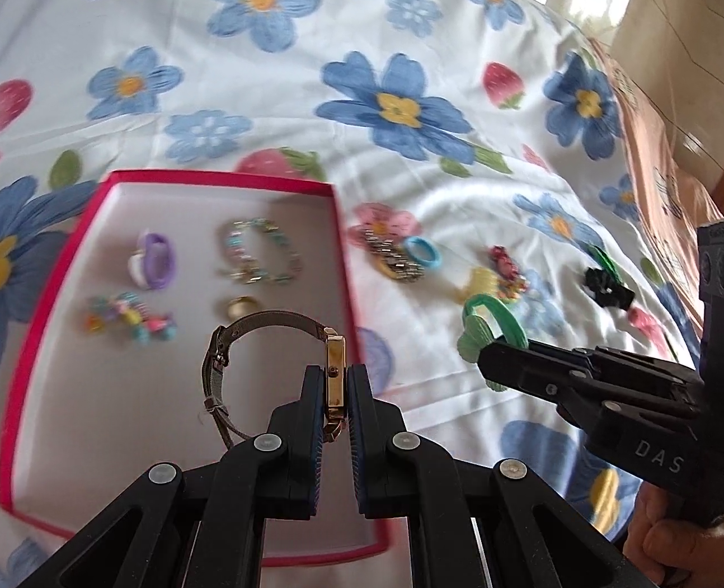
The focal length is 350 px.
In the depth comparison of the spot at 419,137 and the spot at 595,460, the closer one is the spot at 595,460.
The z-distance from the camera to the spot at 523,200 is 19 inches.
From the lens, the spot at 588,93 is about 23 inches away.
From where the picture was taken, the spot at 266,363 is about 8 inches away.
Depth-wise, of the spot at 106,440 and the spot at 75,318, the nearer is the spot at 106,440.
